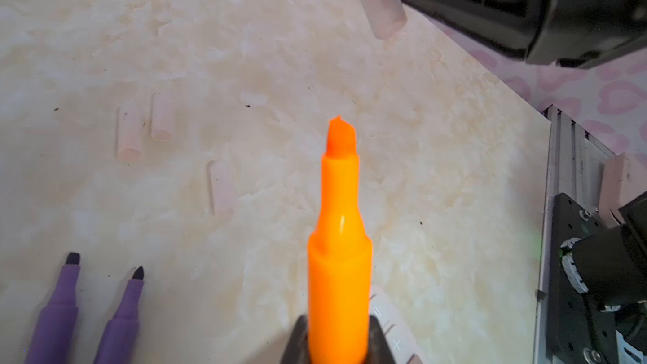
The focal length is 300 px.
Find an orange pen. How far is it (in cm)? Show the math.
Pixel: (336, 358)
Opposite edges: (308, 273), (371, 273)
Size in the image = 371 − 308 = 63 px
True size ≈ 1.4 cm
Depth = focal length × true size ÷ size in the image = 300 × 1.4 ÷ 63 = 6.7 cm
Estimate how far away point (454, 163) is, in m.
0.35
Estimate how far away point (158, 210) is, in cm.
20.0
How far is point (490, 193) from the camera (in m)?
0.35
